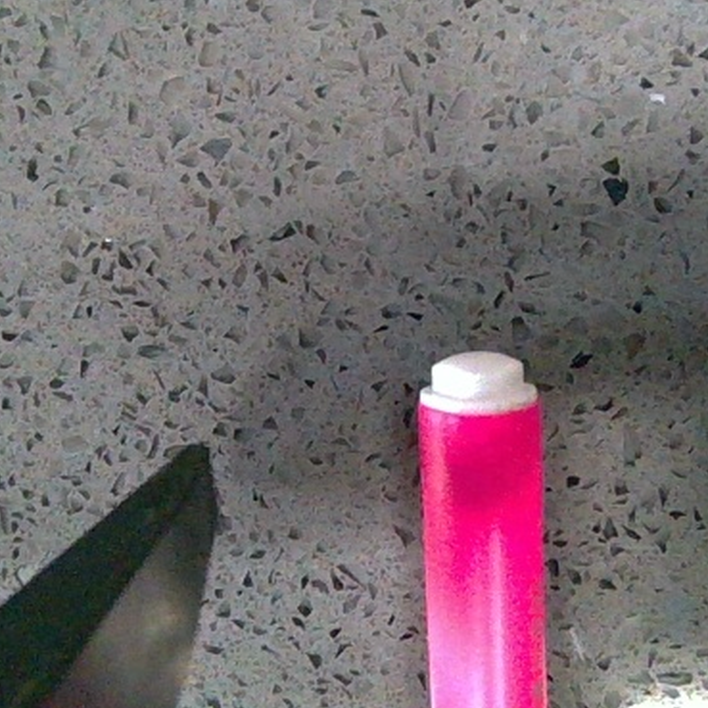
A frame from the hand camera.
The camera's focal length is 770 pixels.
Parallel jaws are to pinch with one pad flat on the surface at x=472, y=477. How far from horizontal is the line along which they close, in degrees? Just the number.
80
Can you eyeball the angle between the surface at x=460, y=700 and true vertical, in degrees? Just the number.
59
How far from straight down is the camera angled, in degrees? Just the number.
11
